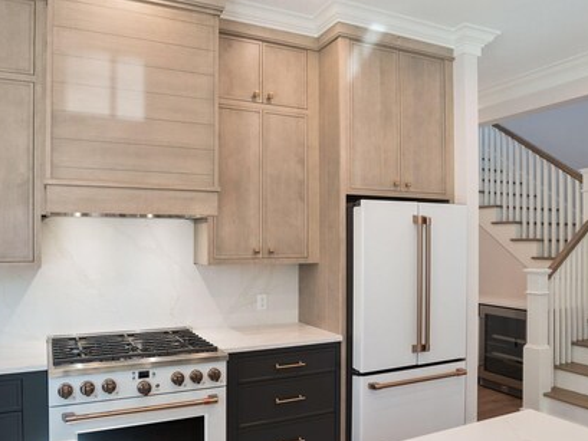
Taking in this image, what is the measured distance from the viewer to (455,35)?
3.41 m

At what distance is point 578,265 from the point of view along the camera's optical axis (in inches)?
190

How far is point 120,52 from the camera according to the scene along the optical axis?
2539 mm

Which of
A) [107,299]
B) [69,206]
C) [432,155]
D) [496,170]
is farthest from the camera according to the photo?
[496,170]

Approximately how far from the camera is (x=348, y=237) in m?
3.00

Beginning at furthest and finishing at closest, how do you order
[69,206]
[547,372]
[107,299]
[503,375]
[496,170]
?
[496,170]
[503,375]
[547,372]
[107,299]
[69,206]

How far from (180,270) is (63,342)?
787mm

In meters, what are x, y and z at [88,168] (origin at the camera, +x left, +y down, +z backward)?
(1.01, -0.25, -2.46)

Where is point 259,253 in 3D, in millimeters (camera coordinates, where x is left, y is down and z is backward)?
(209, 198, -3037)

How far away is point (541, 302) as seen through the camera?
4.37 metres

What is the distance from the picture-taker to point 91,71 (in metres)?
2.47

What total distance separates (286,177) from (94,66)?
4.10 feet

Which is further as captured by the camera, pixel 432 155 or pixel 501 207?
pixel 501 207

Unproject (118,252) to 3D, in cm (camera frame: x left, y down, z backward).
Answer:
(102, 18, -291)

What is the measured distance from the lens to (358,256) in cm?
290

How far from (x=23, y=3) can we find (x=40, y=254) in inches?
49.1

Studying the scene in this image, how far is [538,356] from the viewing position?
4304mm

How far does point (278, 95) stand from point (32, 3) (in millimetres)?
1405

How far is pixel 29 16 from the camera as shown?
2489 millimetres

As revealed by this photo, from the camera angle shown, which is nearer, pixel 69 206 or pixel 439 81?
pixel 69 206

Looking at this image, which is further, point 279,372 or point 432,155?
point 432,155

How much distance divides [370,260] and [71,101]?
1.77 m

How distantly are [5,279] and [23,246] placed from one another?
0.36 metres
